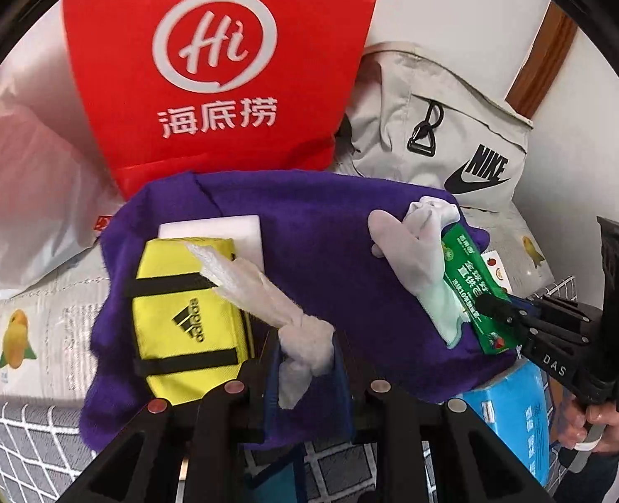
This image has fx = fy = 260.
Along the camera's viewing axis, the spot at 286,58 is 15cm out.
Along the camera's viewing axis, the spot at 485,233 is 24cm out.
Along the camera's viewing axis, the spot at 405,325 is 20cm out.
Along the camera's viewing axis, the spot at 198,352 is 13cm out.
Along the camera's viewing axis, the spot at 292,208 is 24cm out.
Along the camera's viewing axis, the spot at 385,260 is 23cm out.
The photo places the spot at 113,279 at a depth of 15cm.
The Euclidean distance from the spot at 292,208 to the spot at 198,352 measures 16cm.
